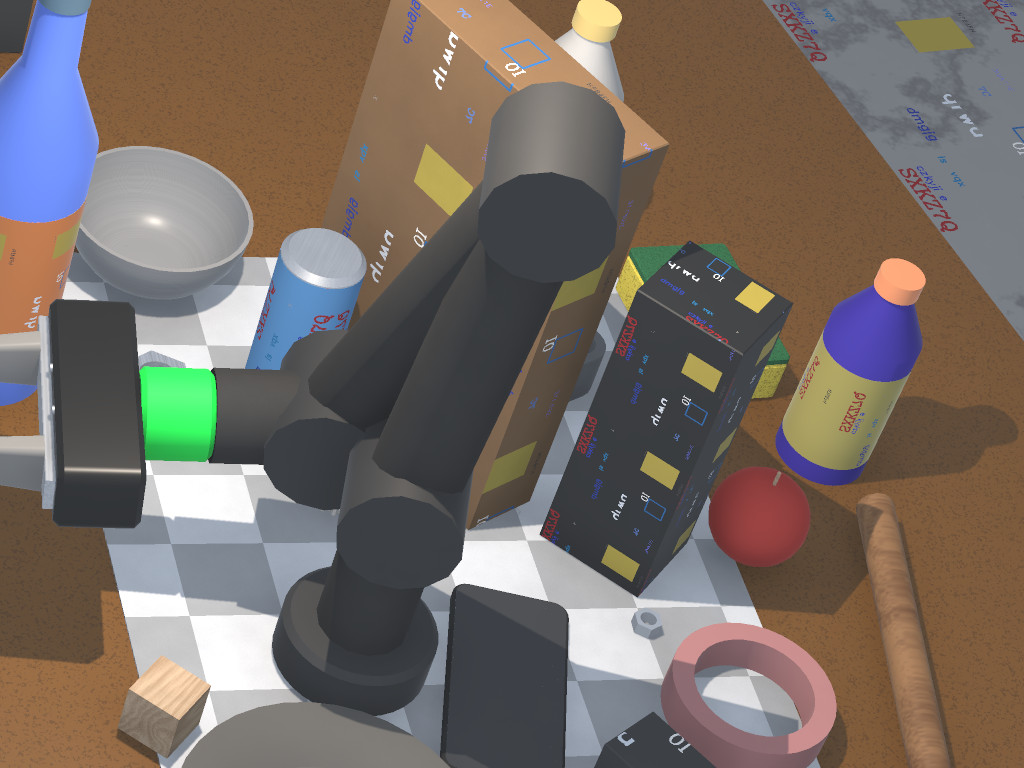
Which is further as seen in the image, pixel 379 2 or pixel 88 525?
pixel 379 2

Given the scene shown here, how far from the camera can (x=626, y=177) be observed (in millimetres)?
1832

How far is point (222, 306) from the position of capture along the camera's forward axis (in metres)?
2.089

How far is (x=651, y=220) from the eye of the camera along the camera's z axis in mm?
2279

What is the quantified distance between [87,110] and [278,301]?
0.174 m

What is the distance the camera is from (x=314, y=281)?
192.7 centimetres

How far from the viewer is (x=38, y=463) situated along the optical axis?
5.829 feet

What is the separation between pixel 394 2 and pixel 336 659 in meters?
0.384

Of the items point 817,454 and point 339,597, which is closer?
point 339,597

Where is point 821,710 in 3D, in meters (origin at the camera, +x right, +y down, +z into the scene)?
(0.185, 0.195, 1.935)

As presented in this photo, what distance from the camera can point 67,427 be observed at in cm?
177.9

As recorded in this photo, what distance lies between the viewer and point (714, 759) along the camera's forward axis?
190.8 cm

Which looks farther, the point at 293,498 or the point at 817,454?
the point at 817,454

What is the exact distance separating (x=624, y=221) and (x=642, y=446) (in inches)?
5.84

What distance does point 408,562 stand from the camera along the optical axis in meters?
1.784

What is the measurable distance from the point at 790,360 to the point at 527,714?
0.422 m

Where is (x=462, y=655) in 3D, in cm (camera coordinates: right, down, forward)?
(-2.9, 16.0, 191.0)

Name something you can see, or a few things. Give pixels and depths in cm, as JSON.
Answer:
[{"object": "nut", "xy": [647, 618], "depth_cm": 198.2}]
